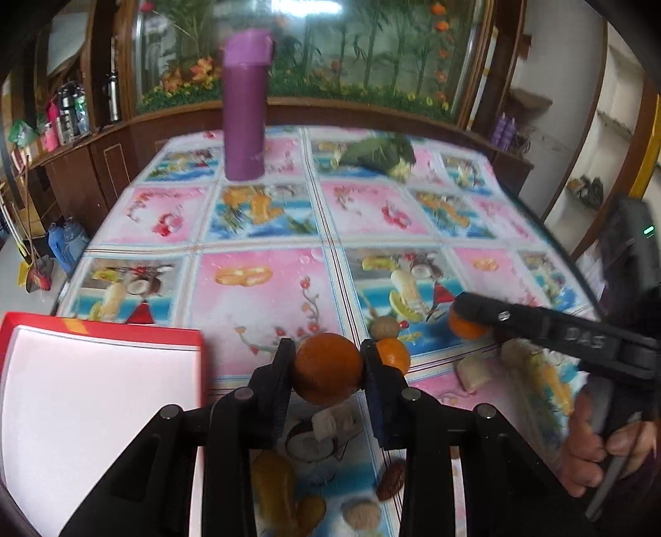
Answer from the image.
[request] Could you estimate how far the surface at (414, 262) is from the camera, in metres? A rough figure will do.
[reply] 0.27 m
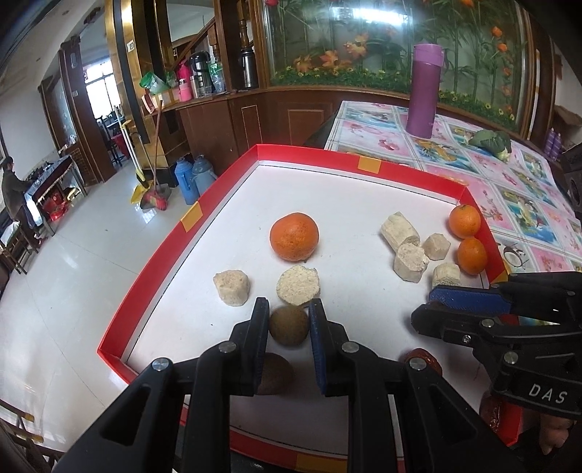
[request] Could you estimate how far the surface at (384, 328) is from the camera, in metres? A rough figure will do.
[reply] 0.12 m
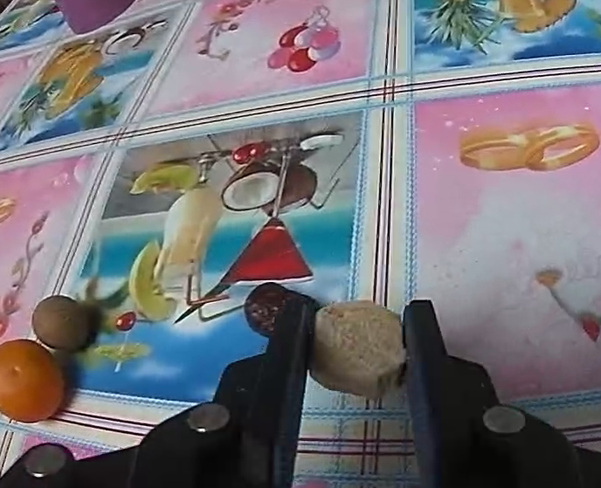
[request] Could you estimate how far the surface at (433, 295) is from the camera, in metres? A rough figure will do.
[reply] 0.17 m
